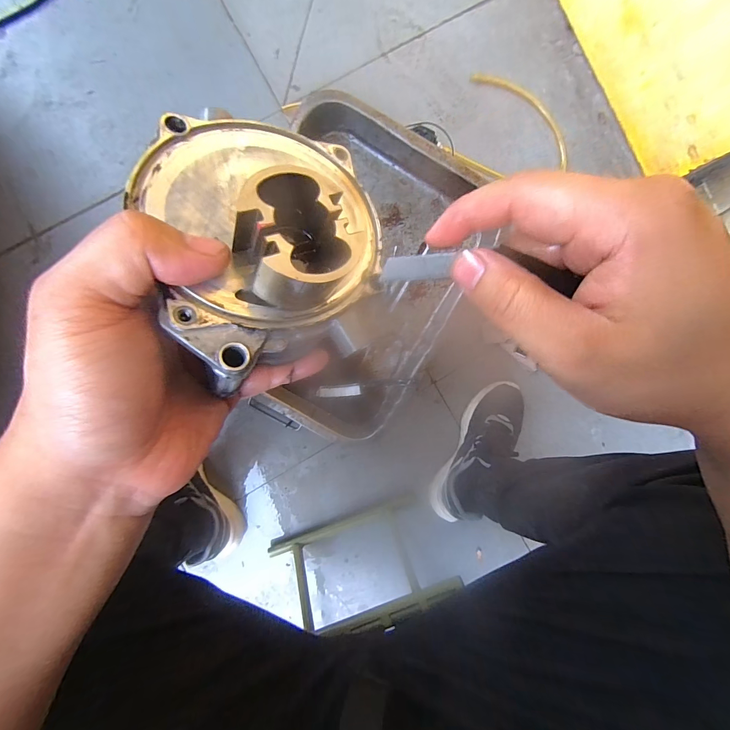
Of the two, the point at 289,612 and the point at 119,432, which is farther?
the point at 289,612

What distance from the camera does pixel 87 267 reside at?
105 millimetres

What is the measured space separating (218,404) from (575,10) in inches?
39.38

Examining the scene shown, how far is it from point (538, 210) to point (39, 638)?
0.798 feet

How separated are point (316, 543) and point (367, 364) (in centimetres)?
36.7

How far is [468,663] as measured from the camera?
318 mm

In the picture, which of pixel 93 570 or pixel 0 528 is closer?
pixel 0 528

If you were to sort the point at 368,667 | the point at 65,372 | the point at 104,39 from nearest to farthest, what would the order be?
1. the point at 65,372
2. the point at 368,667
3. the point at 104,39

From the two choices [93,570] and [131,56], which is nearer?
[93,570]

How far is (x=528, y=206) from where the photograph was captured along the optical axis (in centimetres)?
12.3

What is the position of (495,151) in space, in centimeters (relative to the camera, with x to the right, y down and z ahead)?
(25.1, -41.1, 67.1)

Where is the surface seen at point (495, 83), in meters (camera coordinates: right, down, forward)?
(0.254, -0.549, 0.680)

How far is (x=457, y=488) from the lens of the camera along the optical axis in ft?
2.02

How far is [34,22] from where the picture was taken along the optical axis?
617mm

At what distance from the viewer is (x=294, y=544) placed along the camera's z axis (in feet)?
2.19

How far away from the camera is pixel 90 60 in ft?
2.06

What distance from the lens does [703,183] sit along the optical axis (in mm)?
716

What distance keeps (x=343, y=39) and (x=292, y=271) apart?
0.80 metres

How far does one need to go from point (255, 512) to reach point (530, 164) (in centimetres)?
86.1

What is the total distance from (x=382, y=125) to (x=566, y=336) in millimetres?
537

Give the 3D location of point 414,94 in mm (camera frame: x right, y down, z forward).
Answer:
(95, -523, 675)

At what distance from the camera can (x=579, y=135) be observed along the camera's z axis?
27.04 inches

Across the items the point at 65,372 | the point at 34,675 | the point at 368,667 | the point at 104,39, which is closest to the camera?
the point at 65,372
